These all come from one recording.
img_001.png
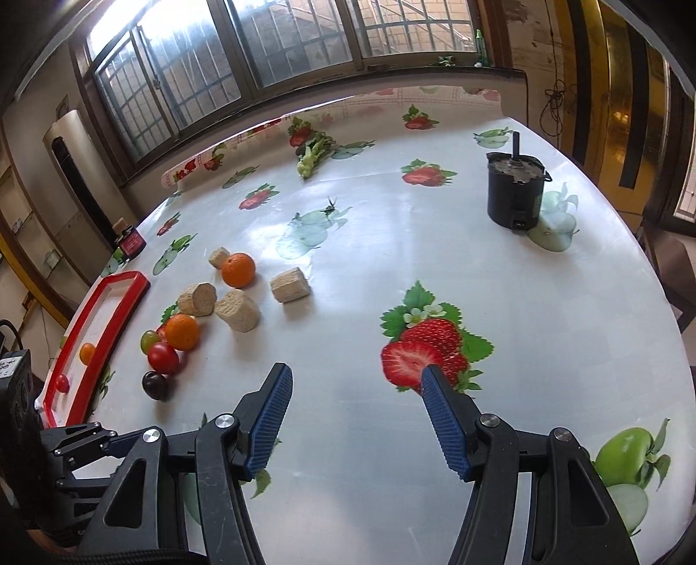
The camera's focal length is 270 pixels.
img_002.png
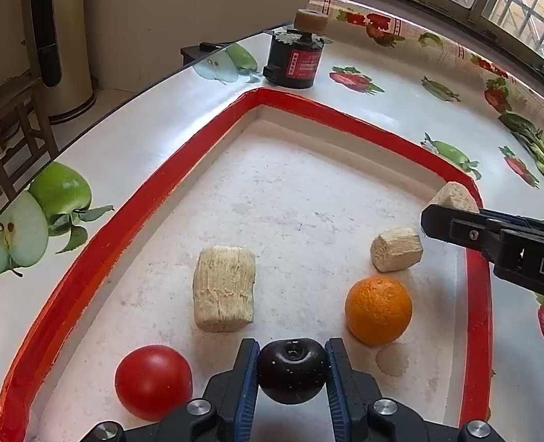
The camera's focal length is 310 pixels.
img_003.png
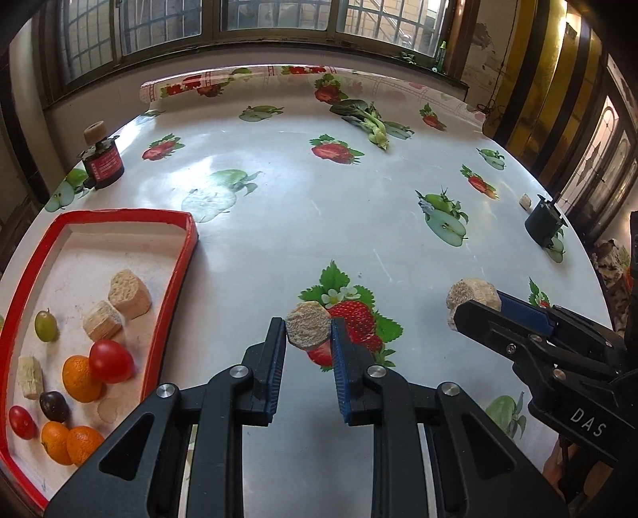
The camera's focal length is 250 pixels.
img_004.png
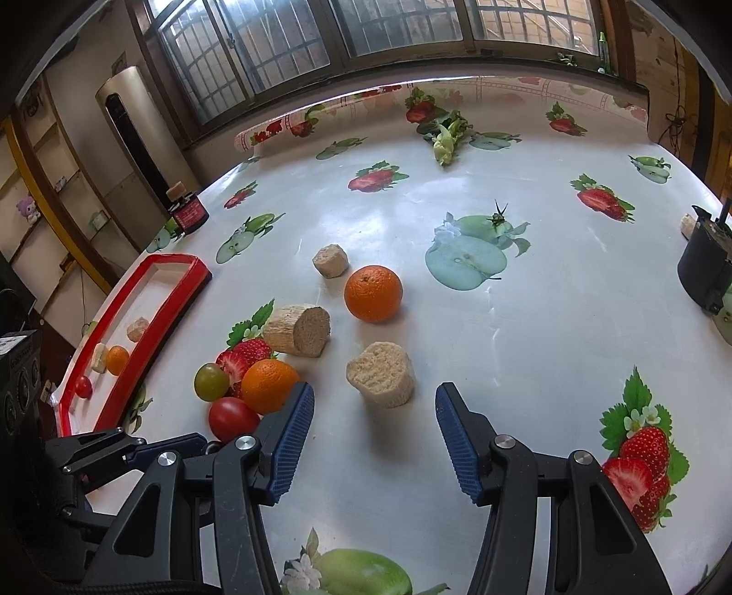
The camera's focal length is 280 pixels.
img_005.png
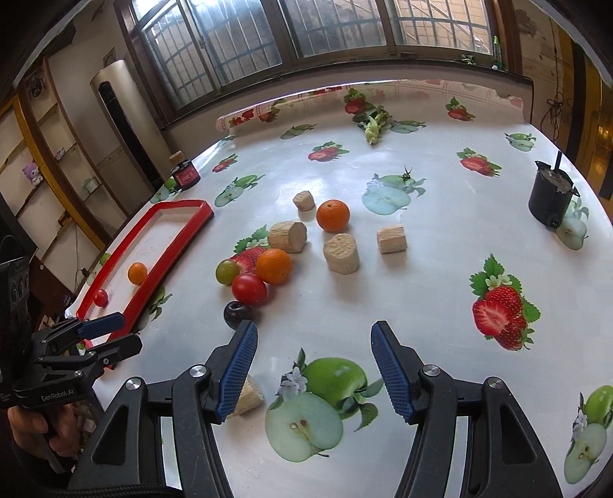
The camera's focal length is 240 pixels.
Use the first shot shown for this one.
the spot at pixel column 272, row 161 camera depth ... 21 inches.
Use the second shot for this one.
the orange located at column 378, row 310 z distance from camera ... 5 inches.
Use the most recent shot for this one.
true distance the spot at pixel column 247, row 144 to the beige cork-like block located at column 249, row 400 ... 24 inches.
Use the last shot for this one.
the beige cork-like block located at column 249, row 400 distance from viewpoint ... 6 inches.
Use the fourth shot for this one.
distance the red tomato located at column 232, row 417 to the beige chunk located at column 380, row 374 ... 3 inches.
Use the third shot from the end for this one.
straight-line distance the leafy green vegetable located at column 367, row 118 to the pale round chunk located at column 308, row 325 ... 16 inches.
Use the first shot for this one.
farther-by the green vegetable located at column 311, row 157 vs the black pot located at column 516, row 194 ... 8 inches.
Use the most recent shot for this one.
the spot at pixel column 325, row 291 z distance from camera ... 8 inches.
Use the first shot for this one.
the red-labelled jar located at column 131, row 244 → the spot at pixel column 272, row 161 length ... 14 inches.
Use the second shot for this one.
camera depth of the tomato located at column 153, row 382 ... 4 inches.
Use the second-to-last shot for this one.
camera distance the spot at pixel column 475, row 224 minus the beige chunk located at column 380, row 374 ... 4 inches.
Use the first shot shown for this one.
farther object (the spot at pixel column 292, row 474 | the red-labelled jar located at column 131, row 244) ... The red-labelled jar located at column 131, row 244.
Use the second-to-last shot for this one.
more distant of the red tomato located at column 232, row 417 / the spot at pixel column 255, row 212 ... The spot at pixel column 255, row 212.
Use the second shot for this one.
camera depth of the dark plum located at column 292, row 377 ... 4 inches.
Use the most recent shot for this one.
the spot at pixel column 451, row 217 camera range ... 9 inches.
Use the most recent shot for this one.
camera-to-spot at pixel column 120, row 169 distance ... 59 inches.
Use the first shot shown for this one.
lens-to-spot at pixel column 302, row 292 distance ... 9 inches.
